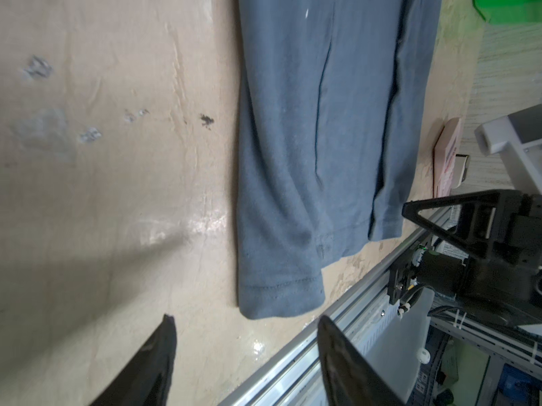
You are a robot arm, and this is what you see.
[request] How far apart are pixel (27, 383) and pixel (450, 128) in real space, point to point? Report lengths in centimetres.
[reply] They're about 56.0 cm apart.
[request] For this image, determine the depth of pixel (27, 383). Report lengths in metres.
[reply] Roughly 0.081 m from the viewpoint.
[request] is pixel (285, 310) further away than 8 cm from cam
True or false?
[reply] True
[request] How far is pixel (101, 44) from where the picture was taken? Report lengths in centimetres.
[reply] Estimated at 7.6 cm.
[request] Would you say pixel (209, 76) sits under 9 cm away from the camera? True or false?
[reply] False
